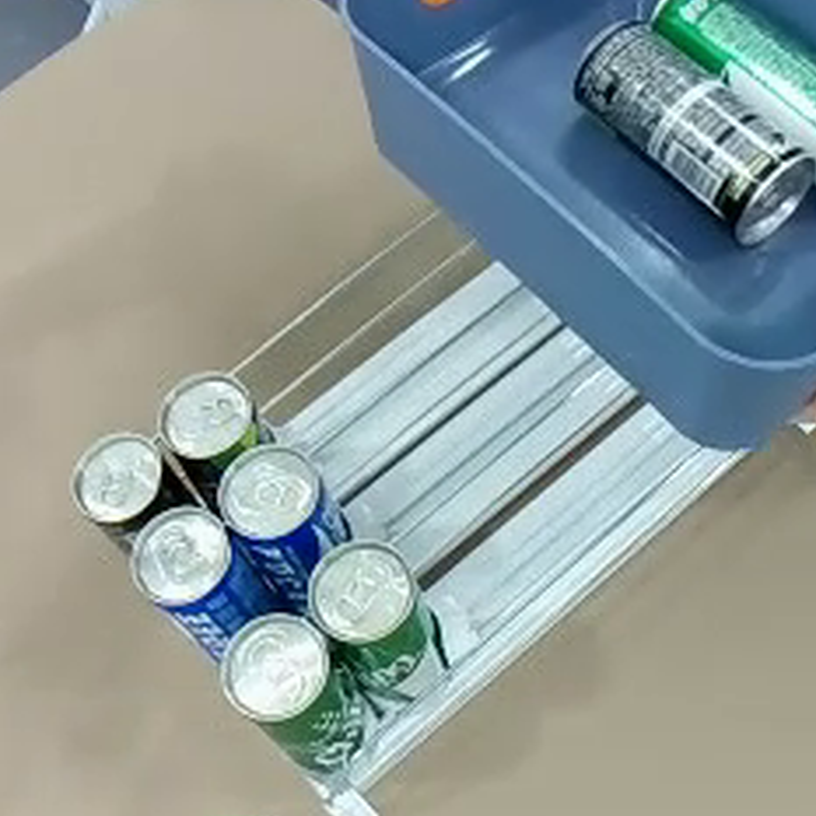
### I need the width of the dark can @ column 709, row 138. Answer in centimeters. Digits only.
4.9

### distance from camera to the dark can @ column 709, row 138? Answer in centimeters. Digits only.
54.4

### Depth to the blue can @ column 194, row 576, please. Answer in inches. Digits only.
23.2

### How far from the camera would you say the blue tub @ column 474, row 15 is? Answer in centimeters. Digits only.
60.3

